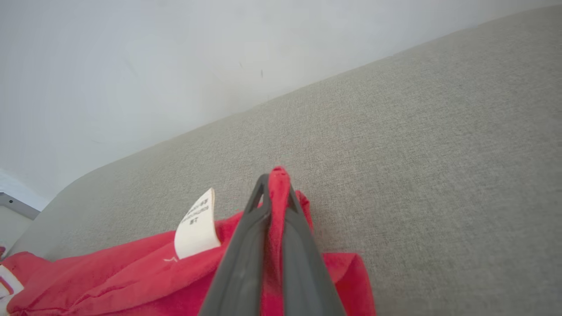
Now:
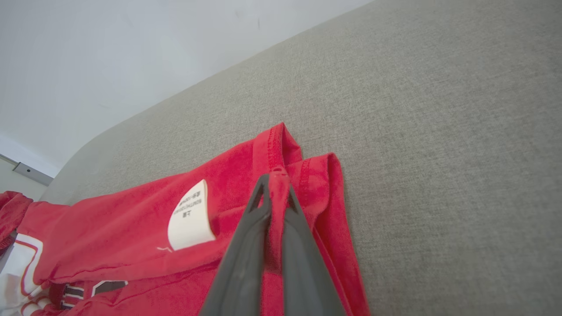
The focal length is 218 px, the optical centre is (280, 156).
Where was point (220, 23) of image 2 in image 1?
[221, 67]
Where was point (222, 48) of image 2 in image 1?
[222, 90]
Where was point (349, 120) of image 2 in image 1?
[377, 225]
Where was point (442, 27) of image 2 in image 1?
[474, 111]
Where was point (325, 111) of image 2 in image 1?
[345, 204]
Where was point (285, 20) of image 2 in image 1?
[288, 68]
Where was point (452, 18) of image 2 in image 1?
[483, 99]
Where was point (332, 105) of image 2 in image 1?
[354, 197]
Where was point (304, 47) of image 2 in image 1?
[313, 109]
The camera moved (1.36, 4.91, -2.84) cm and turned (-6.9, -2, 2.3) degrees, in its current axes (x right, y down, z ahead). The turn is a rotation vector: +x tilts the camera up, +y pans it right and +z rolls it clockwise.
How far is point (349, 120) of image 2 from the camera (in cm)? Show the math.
Match in image 1: (377, 225)
Lens distortion: small
With the camera's turn undone = (377, 225) rotated by (6.9, 2, -2.3) degrees = (385, 194)
Disparity in y = 194 - 120 = 74 px
Pixels from centre = 194 - 156 = 38 px
Depth = (focal length * move down - pixels from centre * move ahead) / disparity = (218 * 4.91 - 38 * (-2.84)) / 74 = (1070.38 - (-107.92)) / 74 = 1178.3 / 74 = 15.9 cm
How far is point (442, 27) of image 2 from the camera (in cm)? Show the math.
Match in image 1: (474, 111)
Lens distortion: too large to triangulate
Estimated depth ~ 17.6 cm
